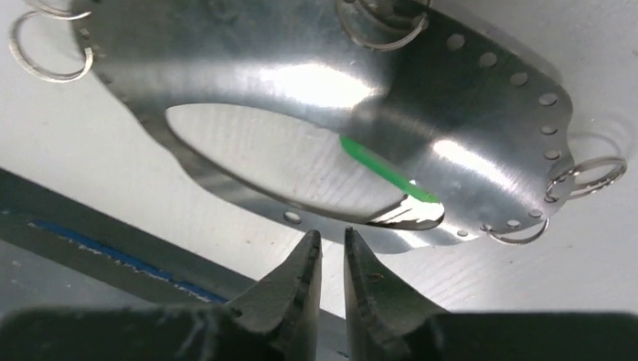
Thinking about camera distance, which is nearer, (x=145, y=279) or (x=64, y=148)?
(x=64, y=148)

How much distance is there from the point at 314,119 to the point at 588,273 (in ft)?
0.417

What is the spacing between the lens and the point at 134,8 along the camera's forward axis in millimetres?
122

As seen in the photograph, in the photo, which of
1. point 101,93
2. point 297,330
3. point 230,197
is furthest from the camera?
point 230,197

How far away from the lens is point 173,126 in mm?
161

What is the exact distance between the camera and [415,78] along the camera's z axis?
0.358 feet

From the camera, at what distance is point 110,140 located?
182mm

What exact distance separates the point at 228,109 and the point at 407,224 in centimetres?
8.2

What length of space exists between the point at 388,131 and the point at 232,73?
0.053 metres

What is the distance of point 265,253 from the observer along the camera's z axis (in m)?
0.217

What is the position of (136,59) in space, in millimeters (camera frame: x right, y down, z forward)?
(-62, -41, 138)

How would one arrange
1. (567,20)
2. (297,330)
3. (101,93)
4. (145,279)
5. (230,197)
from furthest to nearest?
(145,279) > (230,197) > (101,93) > (567,20) > (297,330)

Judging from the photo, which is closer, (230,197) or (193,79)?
(193,79)

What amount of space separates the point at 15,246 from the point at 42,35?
25.8 cm

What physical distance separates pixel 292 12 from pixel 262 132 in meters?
0.052

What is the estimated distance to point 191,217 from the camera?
213mm

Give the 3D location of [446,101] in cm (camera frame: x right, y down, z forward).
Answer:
(3.6, -2.2, 11.1)

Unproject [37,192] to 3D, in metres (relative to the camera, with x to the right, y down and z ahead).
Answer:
(-0.169, 0.007, 0.243)

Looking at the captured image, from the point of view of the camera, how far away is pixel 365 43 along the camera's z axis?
10.6 cm

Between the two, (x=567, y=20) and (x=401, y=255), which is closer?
(x=567, y=20)

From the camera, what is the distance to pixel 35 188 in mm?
241

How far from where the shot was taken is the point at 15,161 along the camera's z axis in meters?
0.223

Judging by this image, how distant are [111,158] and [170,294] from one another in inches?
6.10
